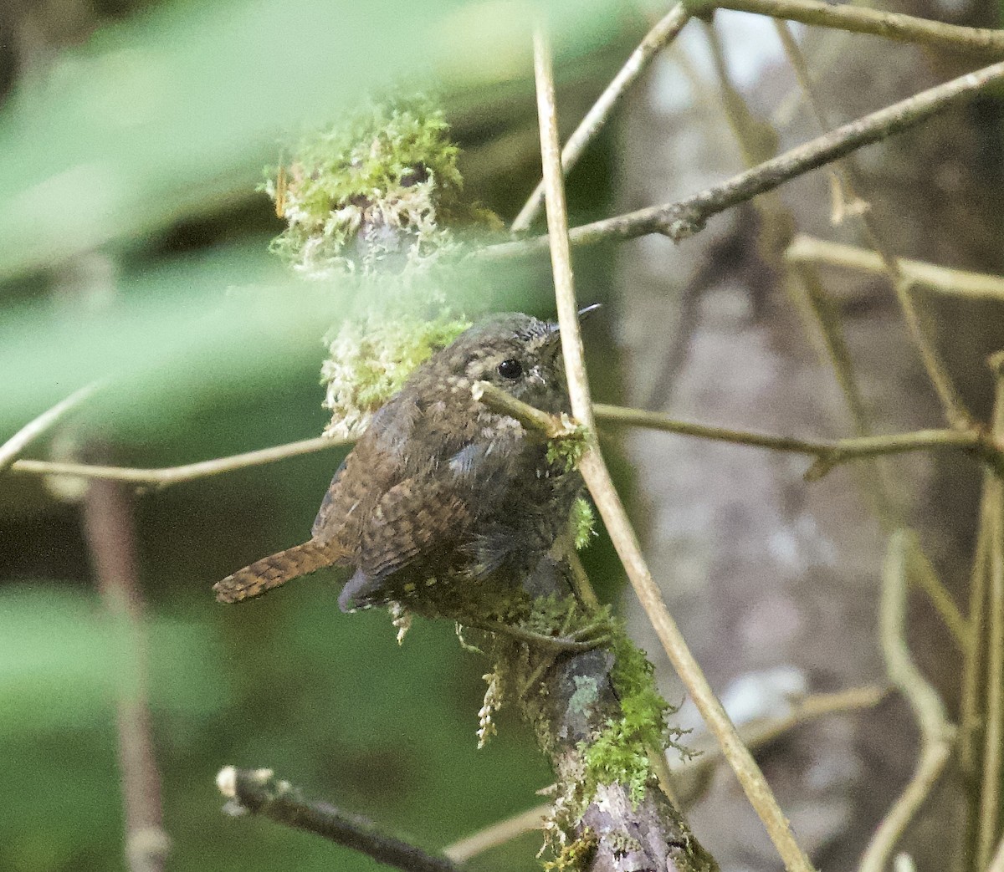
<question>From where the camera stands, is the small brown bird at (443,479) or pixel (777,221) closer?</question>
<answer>the small brown bird at (443,479)</answer>
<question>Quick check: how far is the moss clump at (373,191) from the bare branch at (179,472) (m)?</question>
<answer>0.067 meters</answer>
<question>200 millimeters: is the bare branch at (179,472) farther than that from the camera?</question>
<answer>yep</answer>
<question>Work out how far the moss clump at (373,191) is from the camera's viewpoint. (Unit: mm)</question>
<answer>281 millimeters</answer>
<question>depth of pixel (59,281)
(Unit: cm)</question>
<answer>22.2 centimeters</answer>
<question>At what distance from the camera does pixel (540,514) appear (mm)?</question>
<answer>254 millimeters</answer>
